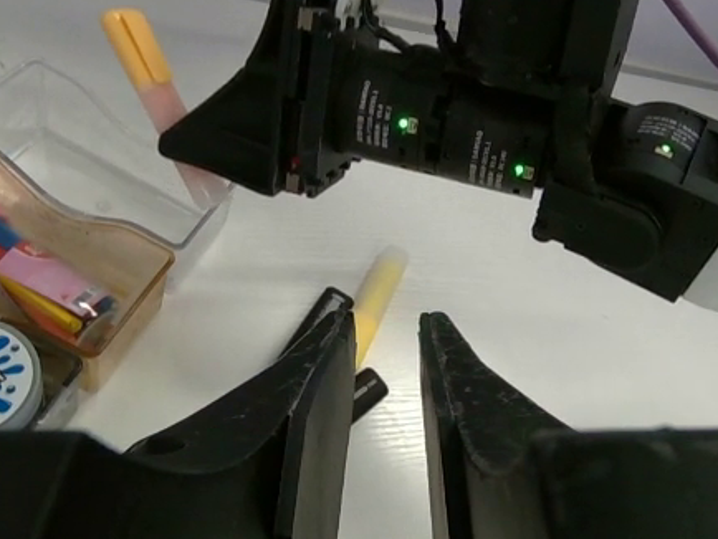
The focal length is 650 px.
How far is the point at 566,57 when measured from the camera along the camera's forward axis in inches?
9.74

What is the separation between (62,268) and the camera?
0.387m

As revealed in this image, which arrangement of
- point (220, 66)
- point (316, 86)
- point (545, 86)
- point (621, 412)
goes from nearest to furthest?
point (545, 86) → point (316, 86) → point (621, 412) → point (220, 66)

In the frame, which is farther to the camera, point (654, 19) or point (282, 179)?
point (654, 19)

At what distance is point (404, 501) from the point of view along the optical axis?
1.376 feet

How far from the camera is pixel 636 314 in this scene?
0.567 metres

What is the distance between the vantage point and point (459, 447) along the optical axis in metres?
0.072

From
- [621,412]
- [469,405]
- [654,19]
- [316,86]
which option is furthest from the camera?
[654,19]

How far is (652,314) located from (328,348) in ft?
1.750

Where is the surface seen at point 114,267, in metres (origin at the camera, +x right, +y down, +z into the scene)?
(-0.152, -0.002, 0.417)

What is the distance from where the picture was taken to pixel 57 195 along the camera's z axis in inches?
18.07

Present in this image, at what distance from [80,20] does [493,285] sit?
410 mm

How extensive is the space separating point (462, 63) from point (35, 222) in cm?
29.6

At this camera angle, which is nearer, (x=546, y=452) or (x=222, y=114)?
(x=546, y=452)

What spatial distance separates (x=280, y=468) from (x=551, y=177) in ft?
0.747

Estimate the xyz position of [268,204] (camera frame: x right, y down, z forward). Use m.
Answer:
(-0.069, -0.051, 0.511)

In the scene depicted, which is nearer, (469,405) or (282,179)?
(469,405)

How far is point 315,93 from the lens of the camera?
11.83 inches

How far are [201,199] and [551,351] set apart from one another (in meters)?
0.298

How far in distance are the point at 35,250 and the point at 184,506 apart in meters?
0.386

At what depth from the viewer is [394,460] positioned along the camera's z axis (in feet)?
1.415

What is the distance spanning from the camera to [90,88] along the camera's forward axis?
1.691 ft

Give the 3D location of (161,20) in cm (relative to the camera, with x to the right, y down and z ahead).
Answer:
(-17.5, -22.1, 58.1)
